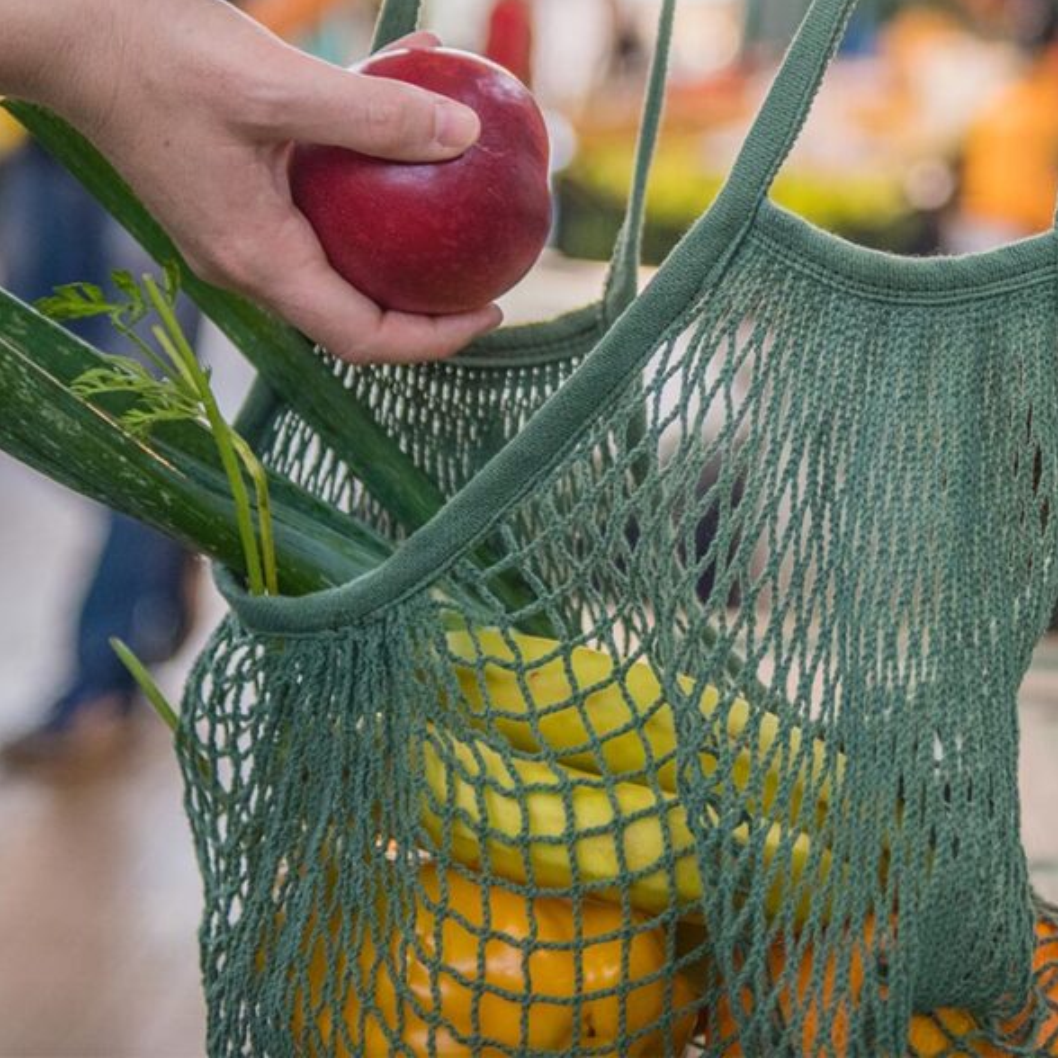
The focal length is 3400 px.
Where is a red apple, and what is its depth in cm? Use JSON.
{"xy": [436, 202], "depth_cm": 100.5}
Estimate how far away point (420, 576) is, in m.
0.915
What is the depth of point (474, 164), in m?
1.019
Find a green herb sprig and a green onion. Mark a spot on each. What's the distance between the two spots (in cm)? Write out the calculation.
Green herb sprig: pixel (170, 394), depth ≈ 102.2 cm
Green onion: pixel (92, 438), depth ≈ 96.2 cm
Difference across the image ≈ 1.8 cm
Depth difference = 102.2 − 96.2 = 6.0 cm
Total distance = √(difference across the image² + depth difference²) = √(1.8² + 6.0²) = 6.3 cm
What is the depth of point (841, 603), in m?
0.906
